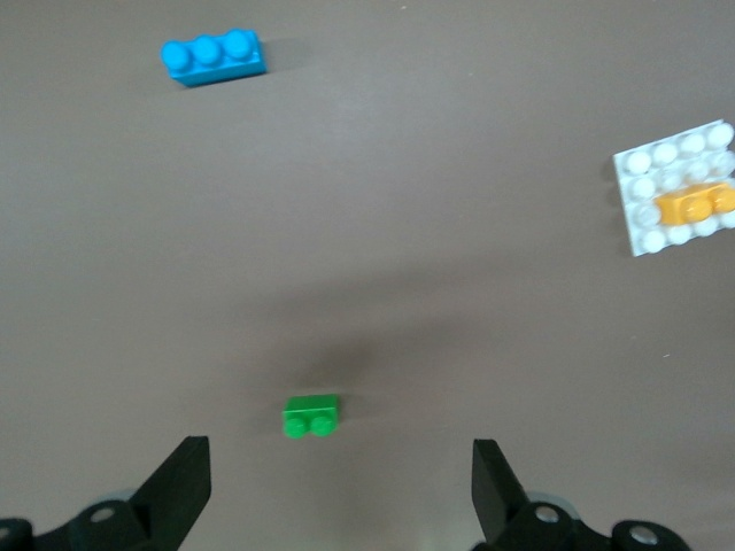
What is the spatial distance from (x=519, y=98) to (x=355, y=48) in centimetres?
19.4

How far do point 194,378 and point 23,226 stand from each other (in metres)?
0.266

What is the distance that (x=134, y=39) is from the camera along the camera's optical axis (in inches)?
18.86

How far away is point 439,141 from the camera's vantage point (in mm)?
513

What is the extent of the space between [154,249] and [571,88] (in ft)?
1.708

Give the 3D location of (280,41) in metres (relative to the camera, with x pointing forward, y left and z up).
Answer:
(0.485, 0.099, 0.262)

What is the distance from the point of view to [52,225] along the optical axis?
0.517 metres

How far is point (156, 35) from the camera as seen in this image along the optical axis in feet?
1.572

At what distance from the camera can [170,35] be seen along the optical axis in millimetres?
480

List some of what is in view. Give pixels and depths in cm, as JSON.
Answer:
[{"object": "green brick", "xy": [312, 414], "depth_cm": 53.5}]

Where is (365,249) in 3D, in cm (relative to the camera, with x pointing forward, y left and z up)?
(53.5, 0.6, 3.7)

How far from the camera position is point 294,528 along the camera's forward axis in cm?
61.2

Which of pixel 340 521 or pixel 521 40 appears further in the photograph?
pixel 340 521

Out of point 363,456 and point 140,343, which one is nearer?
point 140,343

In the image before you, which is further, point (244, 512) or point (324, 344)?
point (244, 512)

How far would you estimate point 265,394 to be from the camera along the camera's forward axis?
0.570m

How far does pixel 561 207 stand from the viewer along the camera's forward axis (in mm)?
533

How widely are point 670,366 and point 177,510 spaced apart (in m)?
0.637
